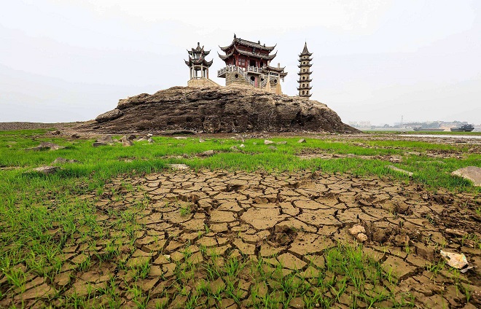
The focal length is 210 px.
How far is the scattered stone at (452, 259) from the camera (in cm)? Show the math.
Endpoints: (442, 257), (468, 262)
Actual span ≈ 20.2 cm
Span in the image = √((468 - 442)² + (262 - 257)²) = 26 px
Depth = focal length · actual span / span in the image = 210 · 20.2 / 26 = 163.2 cm
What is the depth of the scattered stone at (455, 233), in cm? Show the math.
Endpoints: (445, 229), (466, 235)
Actual span ≈ 21.3 cm
Span in the image = √((466 - 445)² + (235 - 229)²) = 22 px
Depth = focal length · actual span / span in the image = 210 · 21.3 / 22 = 203.3 cm
